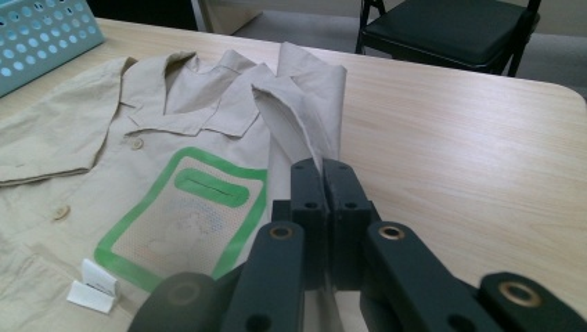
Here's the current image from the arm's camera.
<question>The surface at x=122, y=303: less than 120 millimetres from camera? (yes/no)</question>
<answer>No.</answer>
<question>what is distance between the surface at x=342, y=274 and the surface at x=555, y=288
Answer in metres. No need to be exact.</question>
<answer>Roughly 0.14 metres.</answer>
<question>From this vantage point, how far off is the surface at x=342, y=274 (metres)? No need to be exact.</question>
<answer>Roughly 0.08 metres.</answer>
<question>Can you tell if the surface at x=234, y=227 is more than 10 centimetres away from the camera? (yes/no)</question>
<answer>Yes.</answer>
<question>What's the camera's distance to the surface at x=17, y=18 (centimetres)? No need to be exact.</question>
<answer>Roughly 35 centimetres.</answer>
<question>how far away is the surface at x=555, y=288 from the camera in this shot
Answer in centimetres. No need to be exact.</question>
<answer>Roughly 15 centimetres.</answer>
